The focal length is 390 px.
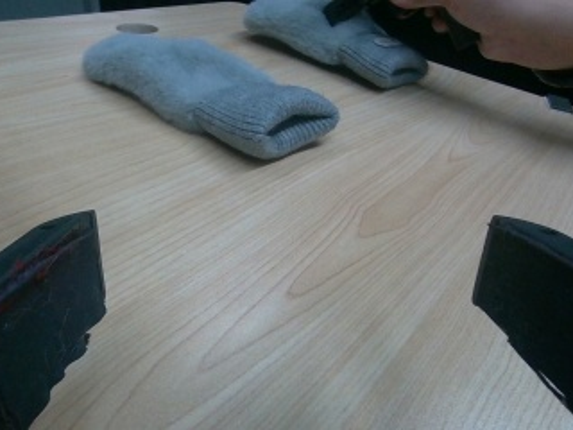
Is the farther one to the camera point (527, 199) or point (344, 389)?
point (527, 199)

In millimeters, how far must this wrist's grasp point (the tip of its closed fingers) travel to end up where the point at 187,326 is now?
62

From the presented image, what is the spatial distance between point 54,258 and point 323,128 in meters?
0.23

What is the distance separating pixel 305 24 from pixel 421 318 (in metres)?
0.36

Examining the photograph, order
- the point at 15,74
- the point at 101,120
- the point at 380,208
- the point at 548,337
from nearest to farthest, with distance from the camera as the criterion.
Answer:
the point at 548,337, the point at 380,208, the point at 101,120, the point at 15,74

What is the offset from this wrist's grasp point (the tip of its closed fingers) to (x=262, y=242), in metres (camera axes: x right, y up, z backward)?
(-0.012, -0.006, -0.078)

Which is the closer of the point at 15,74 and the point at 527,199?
the point at 527,199

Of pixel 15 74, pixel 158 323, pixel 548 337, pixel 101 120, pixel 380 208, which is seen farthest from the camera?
pixel 15 74

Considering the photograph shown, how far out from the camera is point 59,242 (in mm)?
67

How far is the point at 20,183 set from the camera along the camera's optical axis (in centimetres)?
19.8

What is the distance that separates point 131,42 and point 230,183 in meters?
0.17

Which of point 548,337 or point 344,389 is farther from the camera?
point 344,389

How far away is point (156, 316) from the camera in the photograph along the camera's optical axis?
0.485ft

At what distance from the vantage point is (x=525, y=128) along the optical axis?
1.234ft

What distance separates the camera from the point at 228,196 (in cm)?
21.9

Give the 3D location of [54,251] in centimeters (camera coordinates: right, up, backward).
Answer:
(-4.1, -0.7, -6.5)

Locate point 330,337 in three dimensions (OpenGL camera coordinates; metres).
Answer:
(0.017, -0.048, -0.154)

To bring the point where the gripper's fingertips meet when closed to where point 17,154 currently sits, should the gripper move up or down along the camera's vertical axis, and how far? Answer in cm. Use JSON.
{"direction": "up", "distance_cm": 4.3}

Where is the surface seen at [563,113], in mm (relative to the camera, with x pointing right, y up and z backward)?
(284, 104, -424)

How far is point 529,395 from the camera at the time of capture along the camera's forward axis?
0.15 metres

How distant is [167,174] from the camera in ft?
0.74

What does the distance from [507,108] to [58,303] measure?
1.490ft

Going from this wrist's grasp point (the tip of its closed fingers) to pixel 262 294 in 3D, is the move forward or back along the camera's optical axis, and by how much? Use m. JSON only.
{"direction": "forward", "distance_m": 0.052}

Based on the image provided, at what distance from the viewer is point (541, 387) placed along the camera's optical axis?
152mm

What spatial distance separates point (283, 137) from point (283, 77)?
16.2 centimetres

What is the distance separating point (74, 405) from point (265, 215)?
0.12 meters

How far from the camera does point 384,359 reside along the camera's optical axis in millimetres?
151
